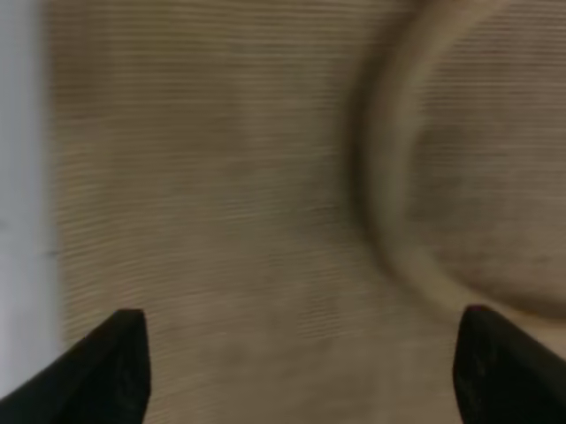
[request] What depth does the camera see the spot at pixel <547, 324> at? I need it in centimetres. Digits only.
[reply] 22
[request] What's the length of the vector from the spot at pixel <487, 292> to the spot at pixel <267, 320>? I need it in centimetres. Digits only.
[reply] 9
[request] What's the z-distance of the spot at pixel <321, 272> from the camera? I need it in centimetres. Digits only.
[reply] 20
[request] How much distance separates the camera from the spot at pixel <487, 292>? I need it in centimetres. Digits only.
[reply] 22
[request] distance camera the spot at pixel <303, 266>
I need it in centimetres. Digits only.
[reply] 20
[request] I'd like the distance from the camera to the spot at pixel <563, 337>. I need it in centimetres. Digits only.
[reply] 22
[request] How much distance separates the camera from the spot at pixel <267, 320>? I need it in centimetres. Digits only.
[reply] 21
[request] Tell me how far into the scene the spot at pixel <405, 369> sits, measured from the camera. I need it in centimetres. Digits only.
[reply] 22
